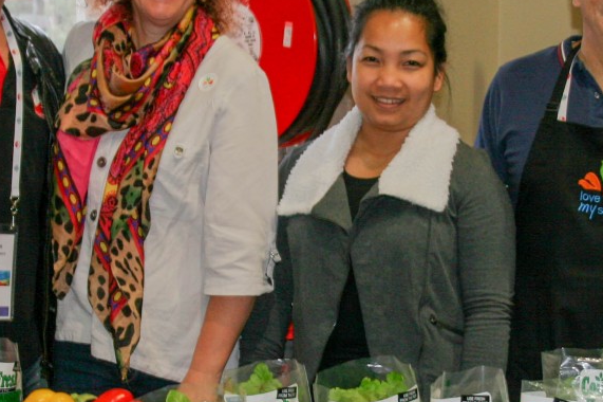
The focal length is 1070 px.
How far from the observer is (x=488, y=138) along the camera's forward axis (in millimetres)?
2768

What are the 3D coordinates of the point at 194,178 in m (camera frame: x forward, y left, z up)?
(2.39, 0.24, 0.05)

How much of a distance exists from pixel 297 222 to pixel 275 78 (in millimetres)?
1359

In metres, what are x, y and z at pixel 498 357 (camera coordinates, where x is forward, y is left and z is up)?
(2.32, -0.43, -0.34)

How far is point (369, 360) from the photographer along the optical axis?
1.82 meters

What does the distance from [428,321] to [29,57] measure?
44.6 inches

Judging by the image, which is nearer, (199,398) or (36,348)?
(199,398)

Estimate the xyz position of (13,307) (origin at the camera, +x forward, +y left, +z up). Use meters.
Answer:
(2.48, 0.67, -0.25)

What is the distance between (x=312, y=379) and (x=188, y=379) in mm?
306

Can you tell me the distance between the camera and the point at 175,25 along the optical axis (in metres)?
2.50

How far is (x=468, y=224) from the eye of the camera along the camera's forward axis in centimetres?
239

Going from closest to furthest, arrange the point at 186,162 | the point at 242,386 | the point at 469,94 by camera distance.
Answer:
the point at 242,386 → the point at 186,162 → the point at 469,94

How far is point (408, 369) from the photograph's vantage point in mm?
1785

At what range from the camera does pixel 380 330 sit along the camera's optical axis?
241 cm

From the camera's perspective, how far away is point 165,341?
7.92 feet

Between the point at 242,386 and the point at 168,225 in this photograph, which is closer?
the point at 242,386

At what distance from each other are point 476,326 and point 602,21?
776mm

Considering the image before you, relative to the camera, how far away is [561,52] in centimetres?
269

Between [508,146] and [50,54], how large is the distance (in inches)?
45.8

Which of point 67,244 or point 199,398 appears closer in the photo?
point 199,398

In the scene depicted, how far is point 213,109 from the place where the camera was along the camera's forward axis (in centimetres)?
240

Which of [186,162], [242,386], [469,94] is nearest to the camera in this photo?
[242,386]

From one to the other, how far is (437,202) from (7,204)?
98cm
